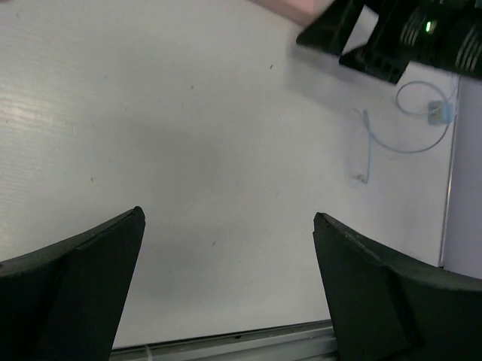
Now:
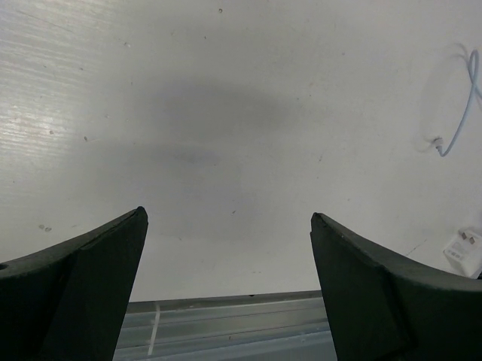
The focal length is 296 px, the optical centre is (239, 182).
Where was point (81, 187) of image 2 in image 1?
[84, 223]
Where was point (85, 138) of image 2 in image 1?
[91, 178]
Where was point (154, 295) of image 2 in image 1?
[146, 337]
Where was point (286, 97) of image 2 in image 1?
[244, 145]
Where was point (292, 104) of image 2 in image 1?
[249, 151]
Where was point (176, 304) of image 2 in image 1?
[167, 348]
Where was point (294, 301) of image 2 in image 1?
[279, 337]
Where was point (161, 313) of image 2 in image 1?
[153, 358]
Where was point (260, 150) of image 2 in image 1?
[230, 187]
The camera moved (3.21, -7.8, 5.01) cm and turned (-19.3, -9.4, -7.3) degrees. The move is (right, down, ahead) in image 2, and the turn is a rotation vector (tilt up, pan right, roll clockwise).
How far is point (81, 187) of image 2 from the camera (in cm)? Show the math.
Same point in image 1: (84, 223)
Lens distortion: small
Without the rotation = (84, 223) rotated by (19.3, 9.4, 7.3) degrees = (142, 107)
Disparity in y = 107 - 187 = -80 px
Pixels from centre = 107 - 182 = -75 px
Depth = (focal length × move down - pixels from centre × move ahead) / disparity = (296 × (-7.8) - (-75) × 5.01) / (-80) = (-2308.8 - (-375.75)) / (-80) = -1933.05 / (-80) = 24.2 cm
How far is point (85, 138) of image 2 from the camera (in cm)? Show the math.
Same point in image 1: (91, 178)
Lens distortion: small
Without the rotation = (91, 178) rotated by (19.3, 9.4, 7.3) degrees = (148, 61)
Disparity in y = 61 - 138 = -77 px
Pixels from centre = 61 - 182 = -121 px
Depth = (focal length × move down - pixels from centre × move ahead) / disparity = (296 × (-7.8) - (-121) × 5.01) / (-77) = (-2308.8 - (-606.21)) / (-77) = -1702.59 / (-77) = 22.1 cm
